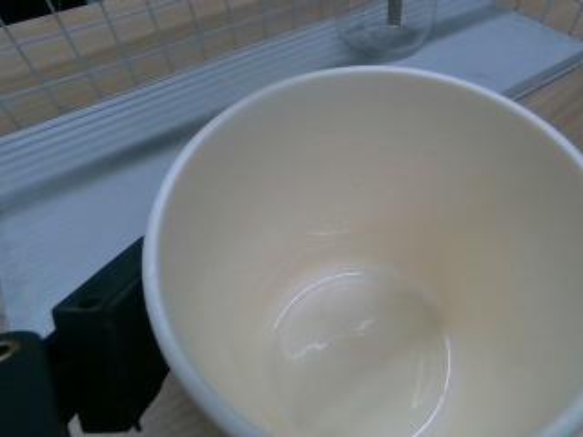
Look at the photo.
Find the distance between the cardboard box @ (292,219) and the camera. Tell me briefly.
I can't find the cardboard box in this picture.
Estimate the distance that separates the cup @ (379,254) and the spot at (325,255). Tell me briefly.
The distance is about 1.9cm.
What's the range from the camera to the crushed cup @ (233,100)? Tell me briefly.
I can't find the crushed cup in this picture.
